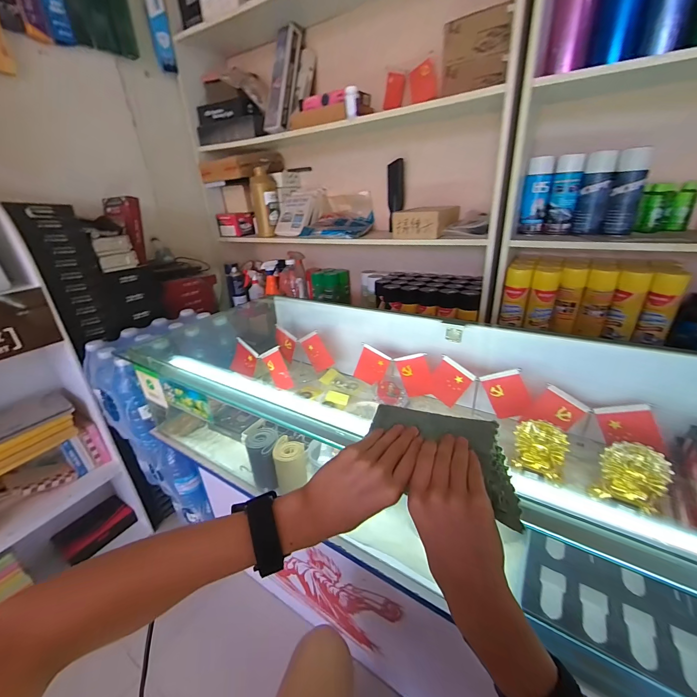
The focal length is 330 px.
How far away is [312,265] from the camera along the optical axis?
64.62 inches

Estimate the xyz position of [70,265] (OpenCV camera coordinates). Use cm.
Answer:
(-80.6, -24.0, 94.3)

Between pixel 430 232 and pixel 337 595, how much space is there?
1.043 meters

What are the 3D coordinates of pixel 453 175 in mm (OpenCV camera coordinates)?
(369, -610, 1147)

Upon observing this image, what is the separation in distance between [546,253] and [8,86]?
1.713m

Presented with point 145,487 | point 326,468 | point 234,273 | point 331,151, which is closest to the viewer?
point 326,468

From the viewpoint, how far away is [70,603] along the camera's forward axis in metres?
0.242

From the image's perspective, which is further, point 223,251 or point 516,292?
point 223,251

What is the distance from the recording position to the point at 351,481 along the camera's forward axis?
1.043ft

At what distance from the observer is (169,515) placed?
1300 millimetres

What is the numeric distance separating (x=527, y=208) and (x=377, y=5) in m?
0.858

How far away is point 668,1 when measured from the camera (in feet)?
2.443

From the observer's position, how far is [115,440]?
1071 millimetres

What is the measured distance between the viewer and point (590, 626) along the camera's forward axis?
15.19 inches

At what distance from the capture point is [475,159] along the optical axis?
3.528ft

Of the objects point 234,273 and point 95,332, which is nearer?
point 95,332

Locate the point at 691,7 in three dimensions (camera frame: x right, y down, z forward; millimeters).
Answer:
(767, -763, 728)

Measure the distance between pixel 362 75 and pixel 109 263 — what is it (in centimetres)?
113.7

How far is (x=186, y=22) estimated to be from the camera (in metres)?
1.280

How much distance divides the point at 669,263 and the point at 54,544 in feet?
7.169

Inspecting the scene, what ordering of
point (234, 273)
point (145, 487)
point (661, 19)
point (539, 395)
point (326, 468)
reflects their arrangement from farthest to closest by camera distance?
point (234, 273) → point (145, 487) → point (661, 19) → point (539, 395) → point (326, 468)

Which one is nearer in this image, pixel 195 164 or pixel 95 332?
pixel 95 332

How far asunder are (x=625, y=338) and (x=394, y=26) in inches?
49.37
